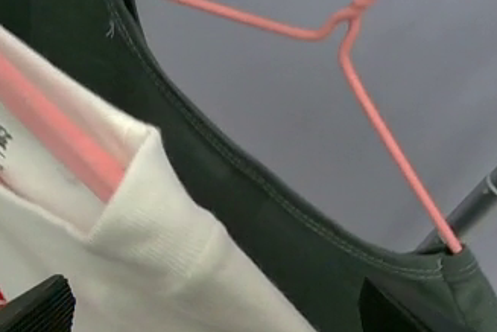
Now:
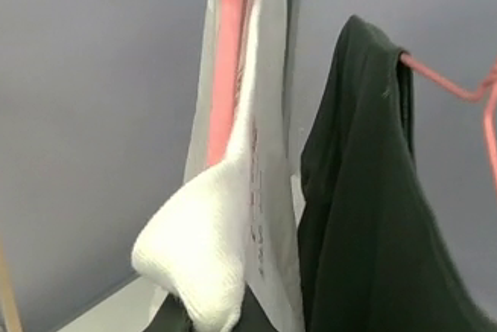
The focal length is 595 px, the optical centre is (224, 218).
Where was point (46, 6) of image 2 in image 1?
out of view
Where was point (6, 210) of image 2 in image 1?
out of view
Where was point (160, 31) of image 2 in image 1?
out of view
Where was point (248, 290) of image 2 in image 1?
moved
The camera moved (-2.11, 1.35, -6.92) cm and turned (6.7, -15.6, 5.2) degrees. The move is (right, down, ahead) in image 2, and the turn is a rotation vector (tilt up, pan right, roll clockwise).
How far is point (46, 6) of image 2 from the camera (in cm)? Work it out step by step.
Match in image 1: out of view, so can't triangulate
Estimated depth: about 47.6 cm
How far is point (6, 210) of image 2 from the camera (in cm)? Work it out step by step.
Match in image 1: out of view, so can't triangulate
Estimated depth: about 57.8 cm
